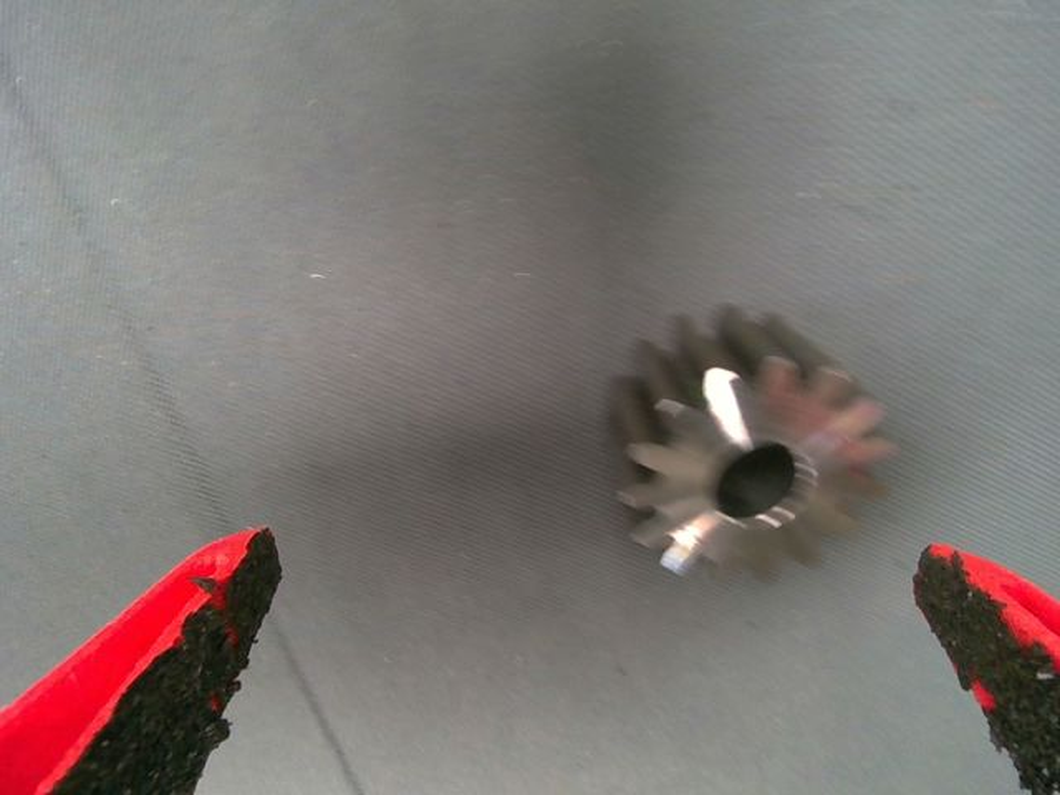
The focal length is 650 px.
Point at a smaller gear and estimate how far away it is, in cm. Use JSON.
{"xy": [752, 446], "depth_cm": 10.4}
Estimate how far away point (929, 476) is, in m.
0.142
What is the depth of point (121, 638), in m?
0.069
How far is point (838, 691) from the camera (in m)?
0.171
